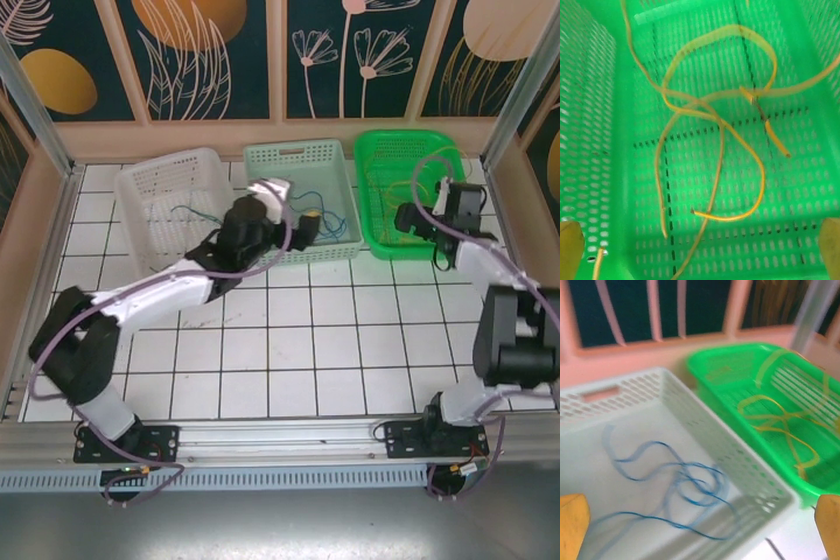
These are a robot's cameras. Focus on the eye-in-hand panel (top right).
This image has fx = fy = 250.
Identify whether the bright green basket located at 571,115 is left or right of the gripper in the image.
left

how far forward must the claw go to be level with the bright green basket located at 571,115
Measure in cm.
about 12.4 cm

